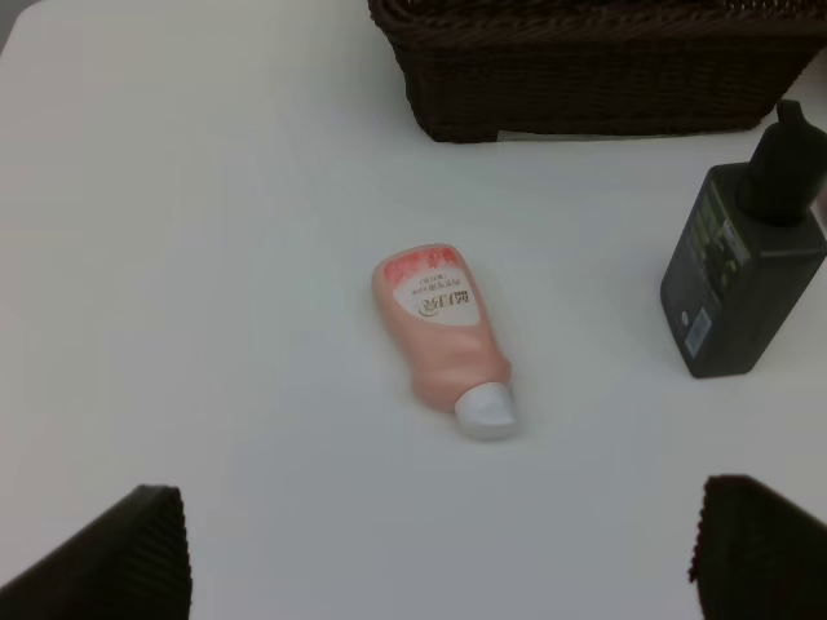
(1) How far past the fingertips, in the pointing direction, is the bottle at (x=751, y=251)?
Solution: 22.6 cm
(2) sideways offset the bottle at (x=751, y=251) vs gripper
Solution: right 14.3 cm
